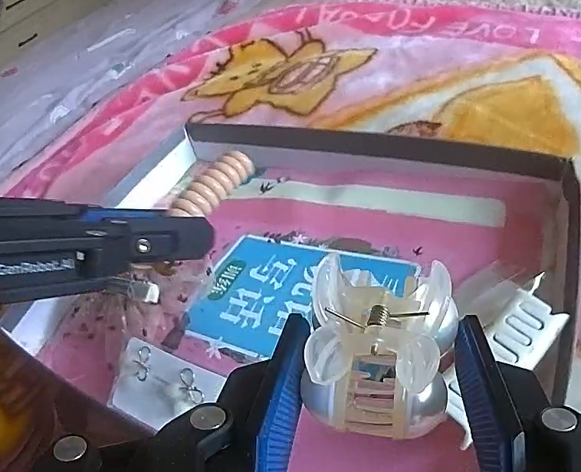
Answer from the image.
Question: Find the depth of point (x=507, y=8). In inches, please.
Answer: 22.1 inches.

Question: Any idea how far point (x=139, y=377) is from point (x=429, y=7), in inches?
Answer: 22.5 inches.

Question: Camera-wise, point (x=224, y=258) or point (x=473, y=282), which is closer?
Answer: Point (x=473, y=282).

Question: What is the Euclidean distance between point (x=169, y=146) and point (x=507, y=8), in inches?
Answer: 20.0 inches.

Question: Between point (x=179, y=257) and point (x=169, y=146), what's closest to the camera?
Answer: Point (x=179, y=257).

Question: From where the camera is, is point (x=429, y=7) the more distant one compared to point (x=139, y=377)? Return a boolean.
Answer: True

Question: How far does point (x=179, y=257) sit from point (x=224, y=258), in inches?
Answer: 4.0 inches.

